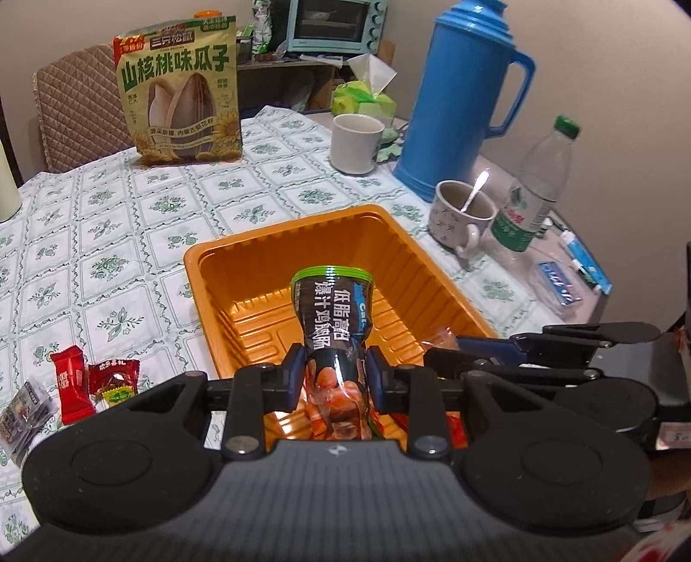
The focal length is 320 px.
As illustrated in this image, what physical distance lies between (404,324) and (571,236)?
0.40m

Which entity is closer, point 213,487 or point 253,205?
point 213,487

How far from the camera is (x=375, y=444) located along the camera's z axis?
0.201 feet

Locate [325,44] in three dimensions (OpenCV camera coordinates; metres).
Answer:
(-0.046, -0.910, 1.046)

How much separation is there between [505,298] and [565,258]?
0.730ft

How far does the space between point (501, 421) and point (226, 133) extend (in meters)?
0.53

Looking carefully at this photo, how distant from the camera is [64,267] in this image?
0.30 meters

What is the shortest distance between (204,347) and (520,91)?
0.54m

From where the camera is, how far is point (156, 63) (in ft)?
1.11

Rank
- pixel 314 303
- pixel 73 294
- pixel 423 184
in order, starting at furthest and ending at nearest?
pixel 423 184
pixel 73 294
pixel 314 303

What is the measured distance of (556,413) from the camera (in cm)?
6.1

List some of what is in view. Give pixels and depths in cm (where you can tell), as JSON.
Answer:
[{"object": "tablecloth", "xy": [129, 241], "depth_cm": 34.8}, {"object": "toaster oven", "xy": [334, 23], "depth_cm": 103.0}, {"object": "black pouch", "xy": [334, 320], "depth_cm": 15.2}, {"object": "padded chair", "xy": [82, 108]}, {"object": "flask", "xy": [457, 95], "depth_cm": 38.3}]

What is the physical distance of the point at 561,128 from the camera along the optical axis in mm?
273

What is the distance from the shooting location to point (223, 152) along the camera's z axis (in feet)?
1.61

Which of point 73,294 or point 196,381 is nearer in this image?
point 196,381

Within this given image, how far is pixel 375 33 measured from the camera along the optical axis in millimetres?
1103

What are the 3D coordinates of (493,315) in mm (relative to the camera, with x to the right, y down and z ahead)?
(186, 50, 348)

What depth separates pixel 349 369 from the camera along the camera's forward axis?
0.452 ft
